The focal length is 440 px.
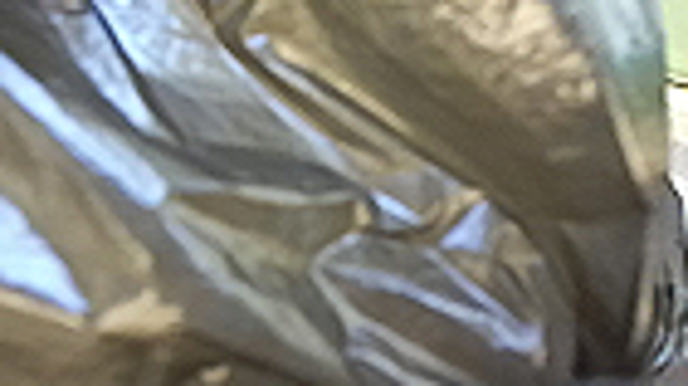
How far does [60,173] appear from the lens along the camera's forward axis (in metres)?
0.121

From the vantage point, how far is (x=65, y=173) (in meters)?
0.122

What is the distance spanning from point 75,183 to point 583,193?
16.5 cm

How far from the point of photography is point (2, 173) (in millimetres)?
115

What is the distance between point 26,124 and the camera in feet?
0.390

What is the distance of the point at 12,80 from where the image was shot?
0.387ft

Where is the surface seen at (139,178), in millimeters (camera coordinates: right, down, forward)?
(-63, -4, 132)

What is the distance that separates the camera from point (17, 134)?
0.385ft

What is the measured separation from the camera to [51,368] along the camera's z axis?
0.377 ft

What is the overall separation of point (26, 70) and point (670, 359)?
226mm

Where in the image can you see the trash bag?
(261, 207)

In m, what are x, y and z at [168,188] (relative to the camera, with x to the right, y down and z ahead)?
(-0.055, -0.002, 0.136)

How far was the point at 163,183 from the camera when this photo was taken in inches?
5.34
